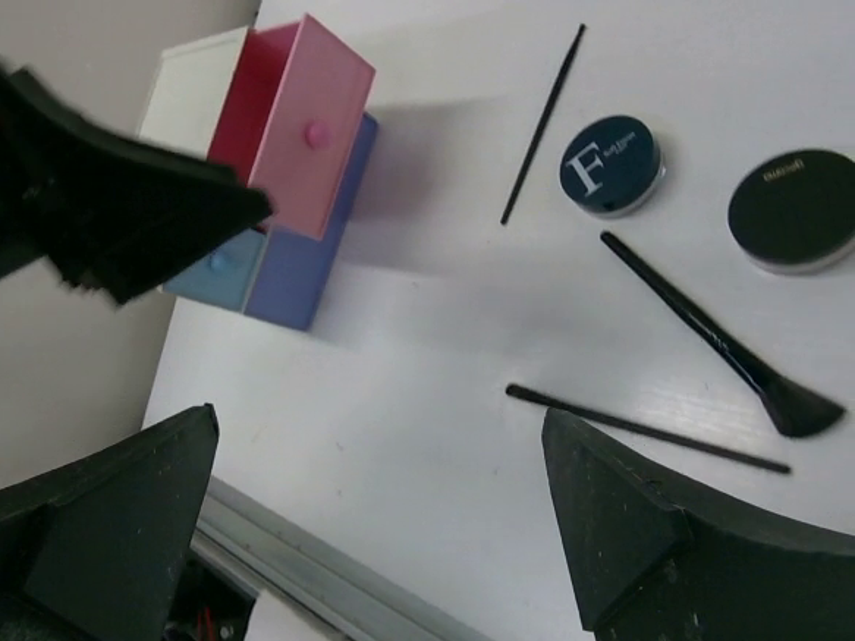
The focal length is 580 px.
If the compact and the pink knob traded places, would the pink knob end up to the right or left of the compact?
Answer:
Right
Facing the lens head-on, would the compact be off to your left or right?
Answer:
Left
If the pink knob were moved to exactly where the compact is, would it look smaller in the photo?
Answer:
No
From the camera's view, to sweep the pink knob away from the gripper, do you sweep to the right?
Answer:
No
